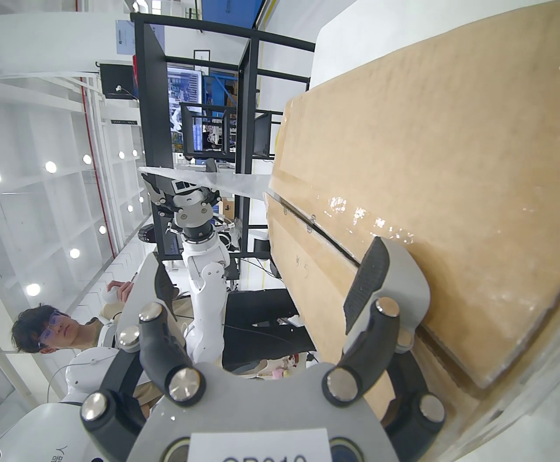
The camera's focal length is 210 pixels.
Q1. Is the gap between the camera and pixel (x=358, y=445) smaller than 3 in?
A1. Yes

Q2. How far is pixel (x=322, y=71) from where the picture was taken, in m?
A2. 0.512 m

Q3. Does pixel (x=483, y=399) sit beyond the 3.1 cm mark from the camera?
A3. Yes

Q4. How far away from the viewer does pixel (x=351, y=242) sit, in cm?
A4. 13.5 cm

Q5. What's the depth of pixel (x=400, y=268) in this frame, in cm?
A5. 8.0 cm

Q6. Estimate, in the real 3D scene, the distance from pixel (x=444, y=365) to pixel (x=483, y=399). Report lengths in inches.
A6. 0.6 in

